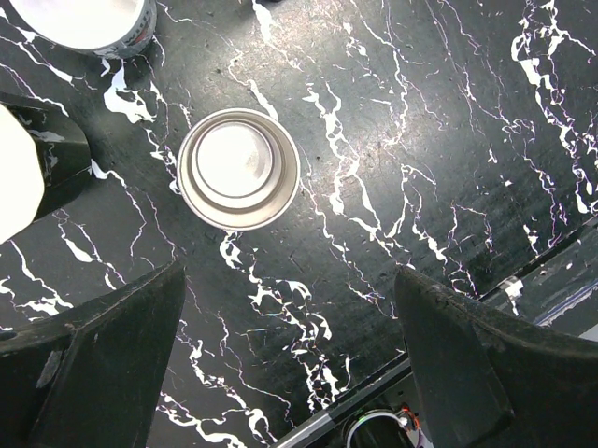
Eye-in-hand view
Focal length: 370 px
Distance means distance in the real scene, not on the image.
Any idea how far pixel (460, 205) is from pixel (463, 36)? roughly 15.3 centimetres
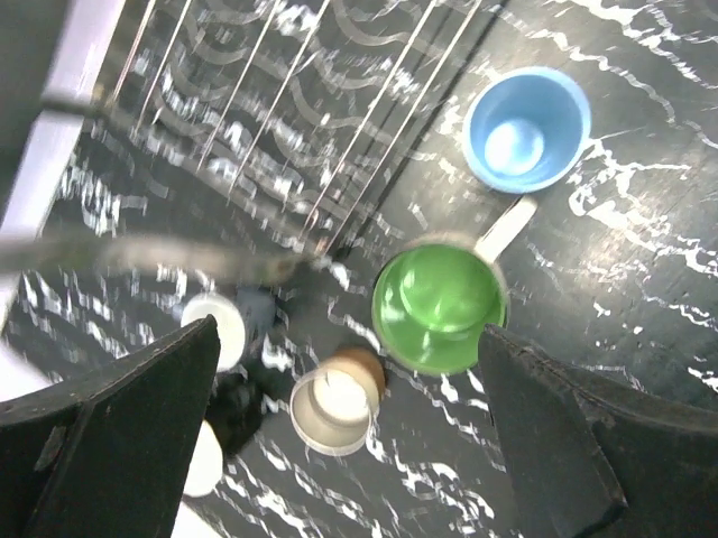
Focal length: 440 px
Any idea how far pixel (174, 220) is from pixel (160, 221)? roughly 1.9 centimetres
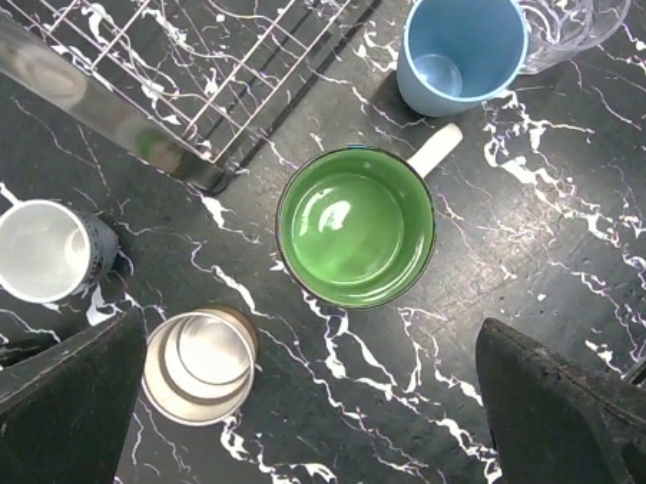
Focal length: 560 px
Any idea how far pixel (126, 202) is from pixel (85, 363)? roughly 36.8 centimetres
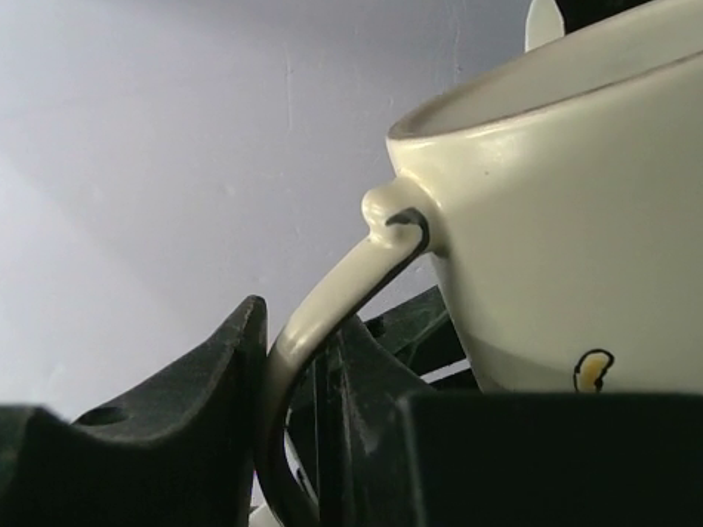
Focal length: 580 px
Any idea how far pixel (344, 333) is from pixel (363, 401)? roughly 3.4 centimetres
